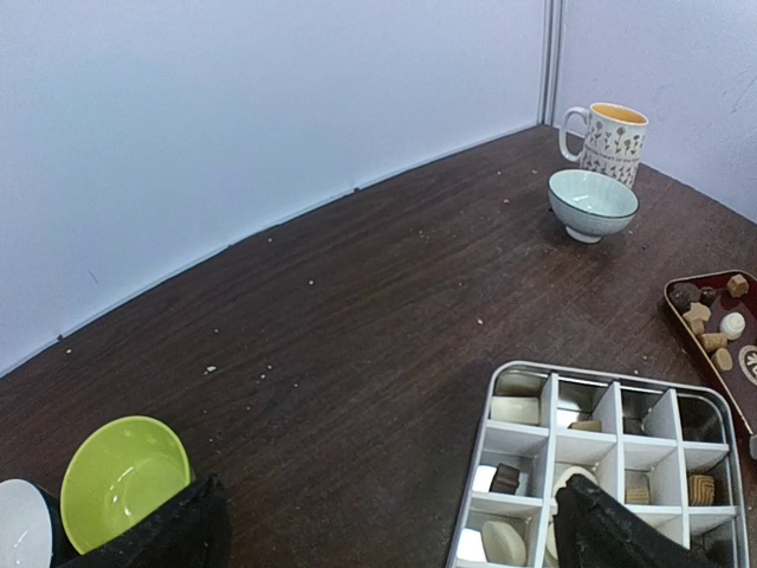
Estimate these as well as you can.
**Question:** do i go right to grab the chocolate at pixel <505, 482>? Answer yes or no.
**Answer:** yes

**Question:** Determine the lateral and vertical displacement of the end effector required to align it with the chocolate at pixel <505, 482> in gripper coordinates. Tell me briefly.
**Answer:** It's 0.071 m to the right and 0.112 m down.

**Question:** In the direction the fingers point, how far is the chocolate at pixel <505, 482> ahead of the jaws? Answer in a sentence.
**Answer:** Depth-wise, along the approach, the chocolate at pixel <505, 482> lies in front of the fingers by 0.094 m.

